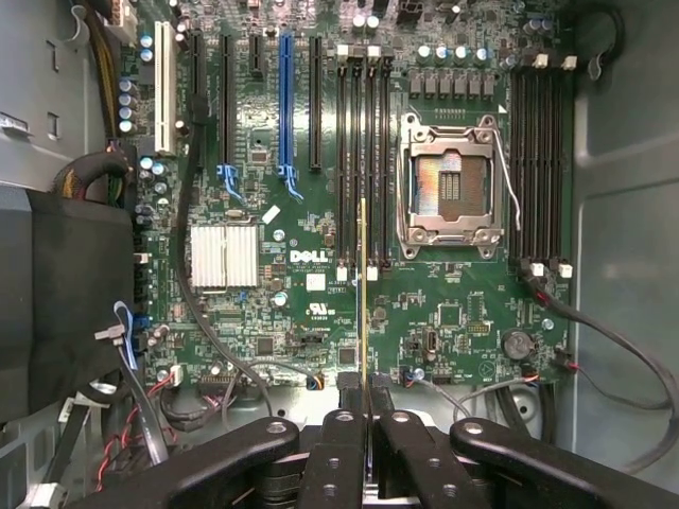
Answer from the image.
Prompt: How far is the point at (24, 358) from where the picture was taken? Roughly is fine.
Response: ~18 centimeters

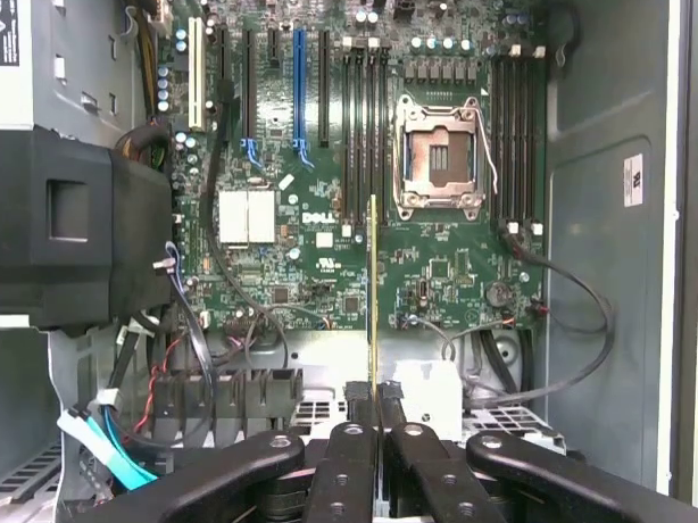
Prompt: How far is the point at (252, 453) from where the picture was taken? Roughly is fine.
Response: ~10 centimeters

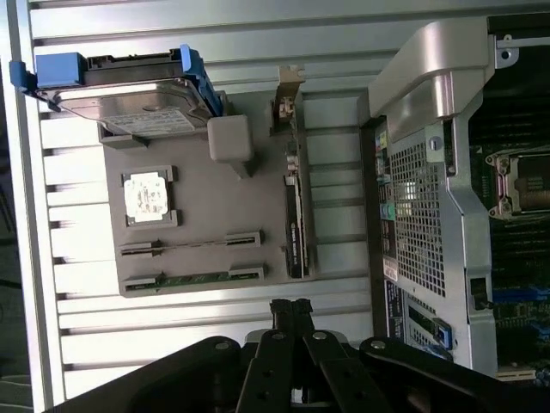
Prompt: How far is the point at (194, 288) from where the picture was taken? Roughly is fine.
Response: ~36 centimeters

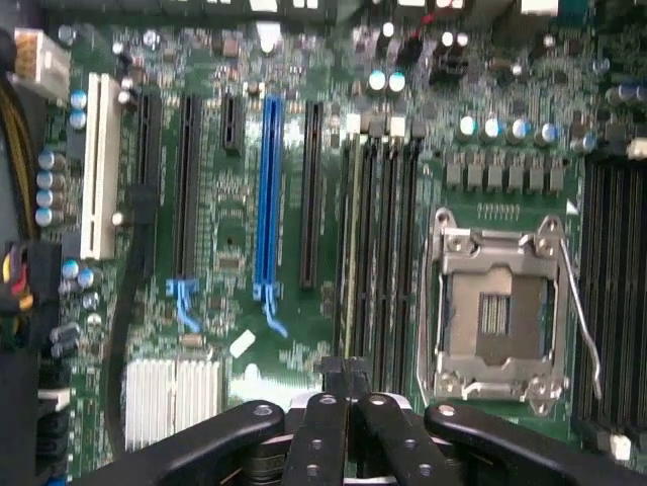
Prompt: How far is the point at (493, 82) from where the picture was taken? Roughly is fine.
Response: ~20 centimeters

